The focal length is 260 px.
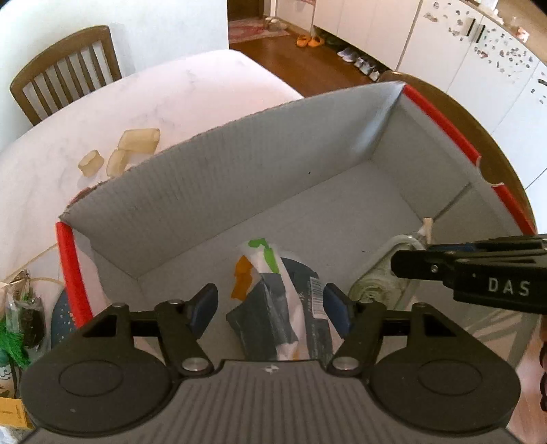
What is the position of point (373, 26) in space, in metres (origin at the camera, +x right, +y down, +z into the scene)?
(0.759, -1.489, 1.327)

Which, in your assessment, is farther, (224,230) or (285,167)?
(224,230)

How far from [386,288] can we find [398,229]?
9.4 cm

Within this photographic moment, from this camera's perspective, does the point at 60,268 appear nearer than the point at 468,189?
No

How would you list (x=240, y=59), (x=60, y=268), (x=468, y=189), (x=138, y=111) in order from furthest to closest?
(x=240, y=59) → (x=138, y=111) → (x=60, y=268) → (x=468, y=189)

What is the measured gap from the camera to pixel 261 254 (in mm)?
159

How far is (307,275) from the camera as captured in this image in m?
0.187

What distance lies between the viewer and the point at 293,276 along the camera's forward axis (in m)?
0.183

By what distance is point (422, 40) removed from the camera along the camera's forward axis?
3.575ft

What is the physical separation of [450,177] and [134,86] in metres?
0.451

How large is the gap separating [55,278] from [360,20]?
2.226 meters

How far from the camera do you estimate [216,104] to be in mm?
307

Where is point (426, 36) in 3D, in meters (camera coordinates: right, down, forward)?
(0.988, -1.222, 1.045)

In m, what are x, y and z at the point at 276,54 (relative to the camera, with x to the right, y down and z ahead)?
(0.051, -1.482, 1.804)

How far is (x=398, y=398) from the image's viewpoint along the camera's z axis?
4.3 centimetres

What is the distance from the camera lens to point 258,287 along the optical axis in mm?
148

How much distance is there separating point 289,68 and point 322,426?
2.089 metres

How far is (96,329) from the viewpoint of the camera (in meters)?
0.071

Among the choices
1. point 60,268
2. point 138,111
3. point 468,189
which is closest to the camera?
point 468,189

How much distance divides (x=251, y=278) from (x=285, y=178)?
0.314 feet

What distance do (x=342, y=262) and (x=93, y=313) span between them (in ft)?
0.623

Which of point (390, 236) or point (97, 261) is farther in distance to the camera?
point (390, 236)

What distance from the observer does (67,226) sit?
0.108m
